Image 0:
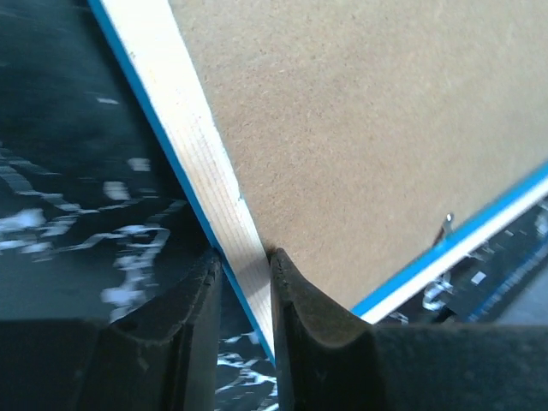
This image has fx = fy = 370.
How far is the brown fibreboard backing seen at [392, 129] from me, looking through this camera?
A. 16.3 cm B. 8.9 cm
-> A
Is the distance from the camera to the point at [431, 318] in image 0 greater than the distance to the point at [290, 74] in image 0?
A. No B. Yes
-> B
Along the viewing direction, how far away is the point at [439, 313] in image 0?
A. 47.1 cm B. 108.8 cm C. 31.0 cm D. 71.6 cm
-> C
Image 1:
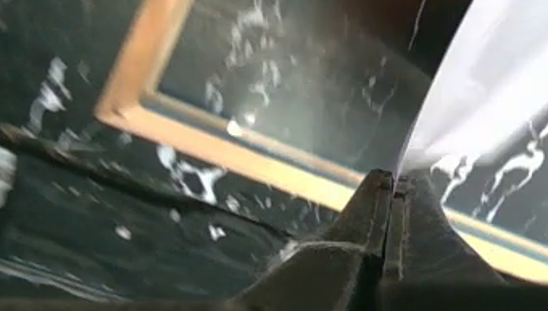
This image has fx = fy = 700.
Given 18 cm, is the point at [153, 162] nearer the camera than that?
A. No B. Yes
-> A
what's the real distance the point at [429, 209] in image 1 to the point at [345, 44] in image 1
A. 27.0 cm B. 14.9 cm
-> A
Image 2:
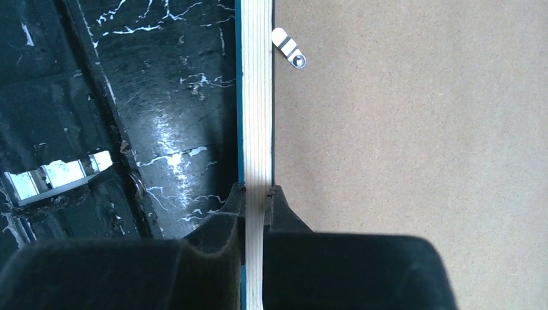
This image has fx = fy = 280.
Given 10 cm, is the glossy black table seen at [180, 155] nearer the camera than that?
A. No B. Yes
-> A
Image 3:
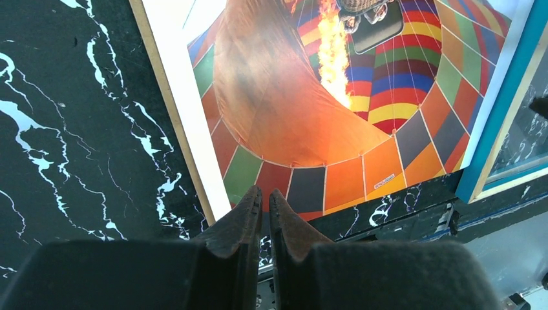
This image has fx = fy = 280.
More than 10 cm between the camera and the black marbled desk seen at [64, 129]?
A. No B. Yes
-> B
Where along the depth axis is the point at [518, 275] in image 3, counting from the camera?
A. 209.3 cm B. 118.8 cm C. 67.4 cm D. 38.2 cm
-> C
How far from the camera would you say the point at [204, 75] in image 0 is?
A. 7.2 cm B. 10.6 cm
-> B
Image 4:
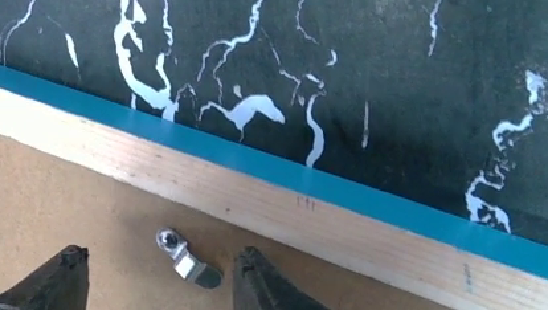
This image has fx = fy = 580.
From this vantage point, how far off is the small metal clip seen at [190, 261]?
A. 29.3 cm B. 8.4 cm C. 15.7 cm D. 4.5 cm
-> C
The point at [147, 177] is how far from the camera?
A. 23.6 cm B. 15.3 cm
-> B
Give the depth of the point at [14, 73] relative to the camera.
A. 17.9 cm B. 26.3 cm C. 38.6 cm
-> A
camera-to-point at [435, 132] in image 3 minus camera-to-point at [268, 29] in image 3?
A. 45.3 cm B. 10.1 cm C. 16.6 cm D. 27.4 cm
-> B
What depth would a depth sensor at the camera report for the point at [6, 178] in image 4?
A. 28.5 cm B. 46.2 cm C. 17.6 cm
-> C
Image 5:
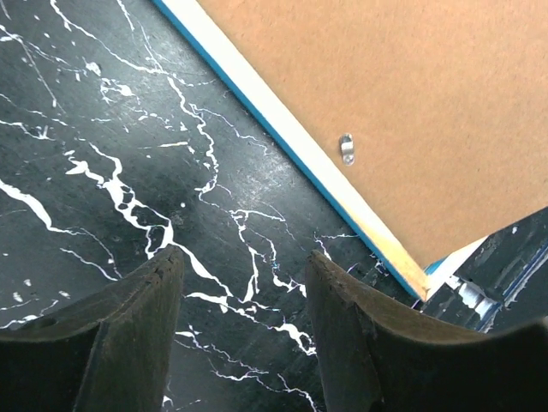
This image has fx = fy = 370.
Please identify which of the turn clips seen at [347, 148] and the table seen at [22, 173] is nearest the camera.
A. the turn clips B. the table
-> B
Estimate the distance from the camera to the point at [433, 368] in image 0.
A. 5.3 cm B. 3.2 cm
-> B
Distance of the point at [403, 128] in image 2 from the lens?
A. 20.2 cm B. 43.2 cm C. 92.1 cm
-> A
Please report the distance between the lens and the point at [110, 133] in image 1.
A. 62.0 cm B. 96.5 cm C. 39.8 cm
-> C
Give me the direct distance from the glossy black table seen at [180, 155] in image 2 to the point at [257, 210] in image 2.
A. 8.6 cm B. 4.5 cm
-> A
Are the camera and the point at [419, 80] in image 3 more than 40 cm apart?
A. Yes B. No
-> B
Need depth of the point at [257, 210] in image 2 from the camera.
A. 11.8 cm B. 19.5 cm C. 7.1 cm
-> A
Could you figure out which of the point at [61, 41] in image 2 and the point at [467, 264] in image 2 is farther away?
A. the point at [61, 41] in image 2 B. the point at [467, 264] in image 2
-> B
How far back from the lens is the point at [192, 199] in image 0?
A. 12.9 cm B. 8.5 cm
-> A
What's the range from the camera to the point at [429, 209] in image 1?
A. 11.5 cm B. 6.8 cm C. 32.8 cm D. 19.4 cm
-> A
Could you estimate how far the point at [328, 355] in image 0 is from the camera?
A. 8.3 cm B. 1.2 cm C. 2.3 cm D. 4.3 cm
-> D
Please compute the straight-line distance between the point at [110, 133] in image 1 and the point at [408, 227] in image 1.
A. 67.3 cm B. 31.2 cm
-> B
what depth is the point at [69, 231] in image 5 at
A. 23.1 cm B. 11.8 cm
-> A
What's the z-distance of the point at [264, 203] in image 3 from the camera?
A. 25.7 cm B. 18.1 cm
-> A
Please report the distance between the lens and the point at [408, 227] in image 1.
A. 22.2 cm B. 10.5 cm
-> B
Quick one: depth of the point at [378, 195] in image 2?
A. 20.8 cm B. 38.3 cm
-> A
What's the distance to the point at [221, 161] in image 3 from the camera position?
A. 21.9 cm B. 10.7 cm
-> A
